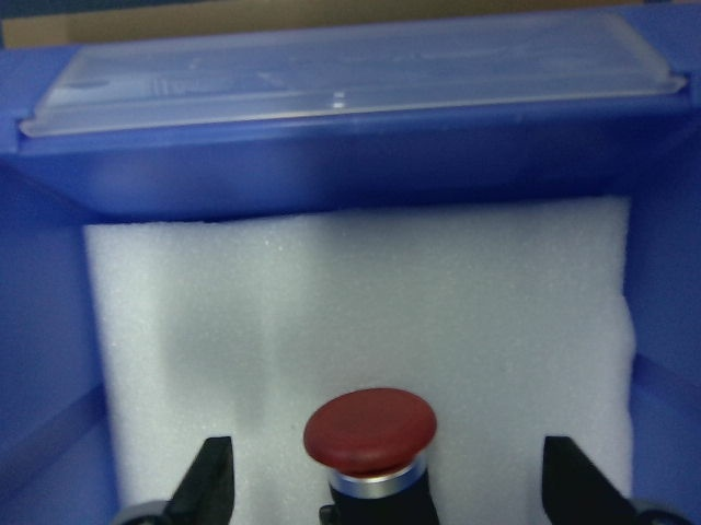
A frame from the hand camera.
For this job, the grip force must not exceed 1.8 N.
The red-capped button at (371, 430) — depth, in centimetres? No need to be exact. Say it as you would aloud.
sixteen centimetres
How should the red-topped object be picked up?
Gently, by its sides
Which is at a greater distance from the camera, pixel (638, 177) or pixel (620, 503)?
pixel (638, 177)
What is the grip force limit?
The grip force limit is 1.8 N.
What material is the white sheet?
Foam
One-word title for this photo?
Button
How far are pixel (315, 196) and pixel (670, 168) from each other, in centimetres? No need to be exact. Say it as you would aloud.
eleven centimetres
